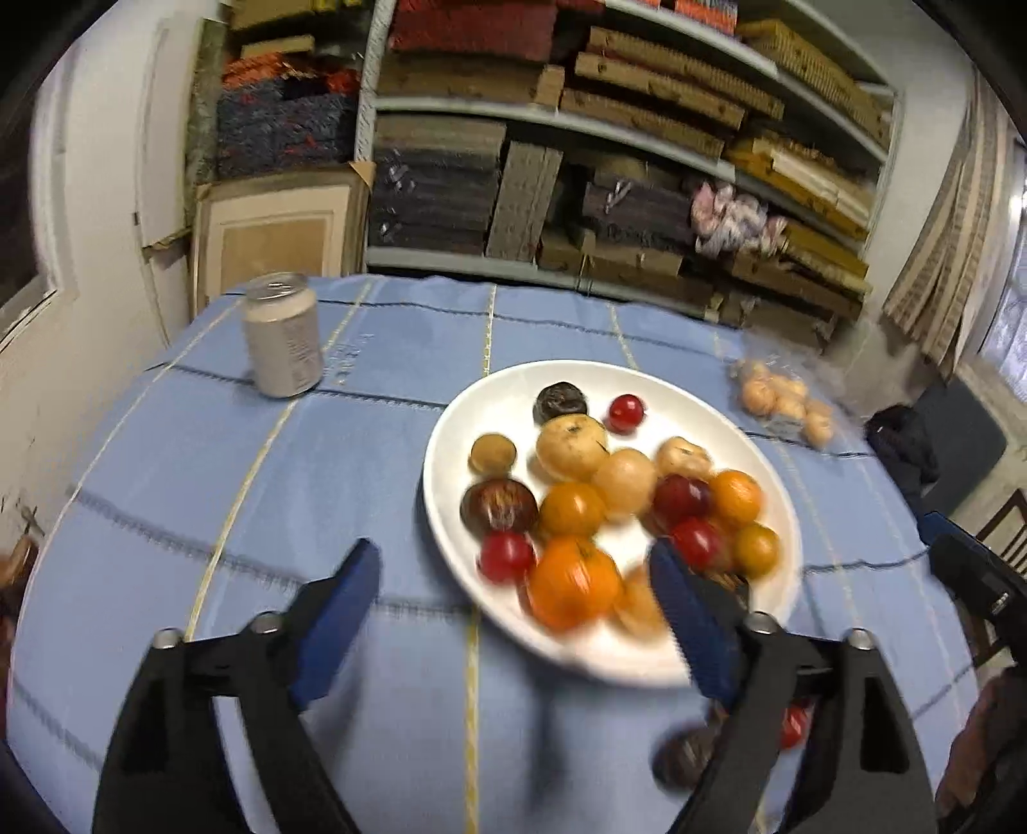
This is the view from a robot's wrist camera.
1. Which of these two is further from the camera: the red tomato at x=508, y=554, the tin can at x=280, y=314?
The tin can.
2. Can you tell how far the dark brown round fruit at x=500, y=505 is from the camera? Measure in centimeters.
21.2 centimeters.
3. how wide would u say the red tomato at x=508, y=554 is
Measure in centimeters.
2.7 centimeters.
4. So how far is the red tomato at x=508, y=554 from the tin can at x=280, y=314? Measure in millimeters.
228 millimeters.
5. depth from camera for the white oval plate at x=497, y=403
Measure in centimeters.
28.9 centimeters.
